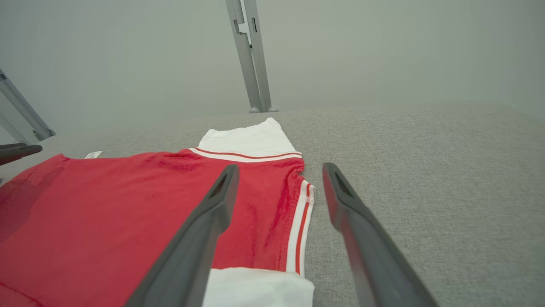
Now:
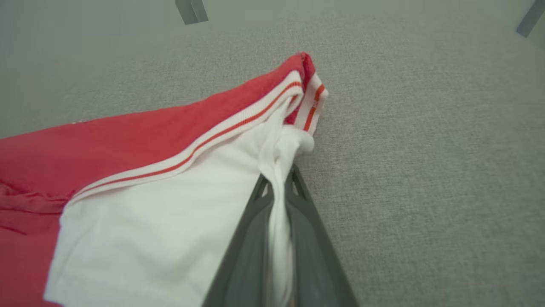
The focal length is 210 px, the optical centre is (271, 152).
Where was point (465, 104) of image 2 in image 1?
out of view
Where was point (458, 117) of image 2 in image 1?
out of view
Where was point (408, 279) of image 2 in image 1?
out of view
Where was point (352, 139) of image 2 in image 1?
[481, 262]
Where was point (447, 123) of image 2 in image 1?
out of view
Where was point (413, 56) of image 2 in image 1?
[506, 175]
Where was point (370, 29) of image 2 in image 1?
[454, 142]
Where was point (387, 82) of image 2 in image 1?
[493, 203]
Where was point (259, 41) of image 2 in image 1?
[353, 144]
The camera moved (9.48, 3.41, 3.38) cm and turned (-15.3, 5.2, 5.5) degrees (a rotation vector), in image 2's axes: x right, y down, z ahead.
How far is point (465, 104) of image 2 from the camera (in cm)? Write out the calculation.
Match in image 1: out of view, so can't triangulate
Estimated depth ~ 15.6 cm
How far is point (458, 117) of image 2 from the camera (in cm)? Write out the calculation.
Match in image 1: out of view, so can't triangulate
Estimated depth ~ 14.9 cm
